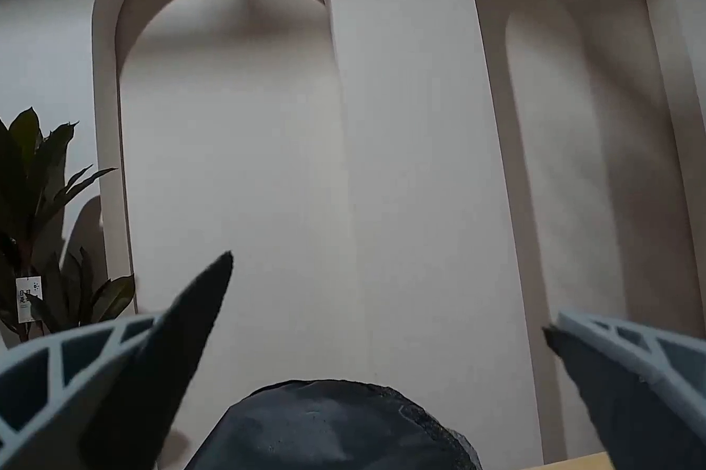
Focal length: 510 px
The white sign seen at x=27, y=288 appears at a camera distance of 1.330 meters.
